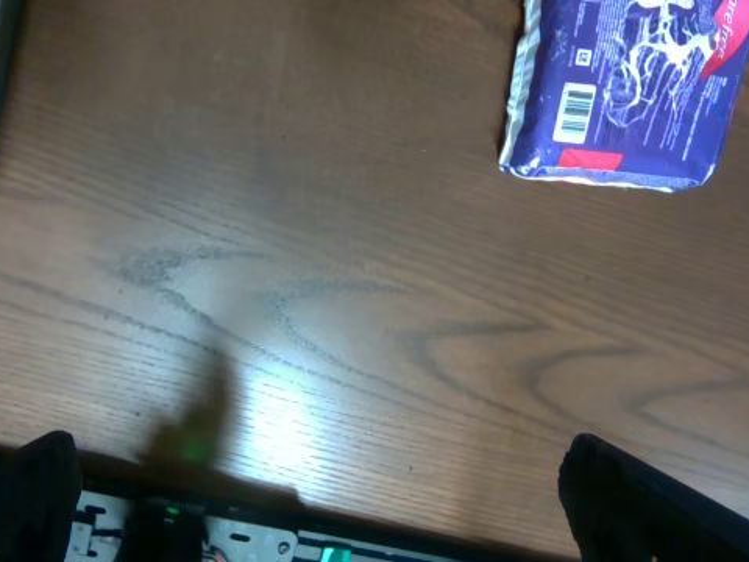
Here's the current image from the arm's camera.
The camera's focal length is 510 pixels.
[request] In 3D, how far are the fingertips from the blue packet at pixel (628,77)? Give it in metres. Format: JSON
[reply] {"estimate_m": 0.318}
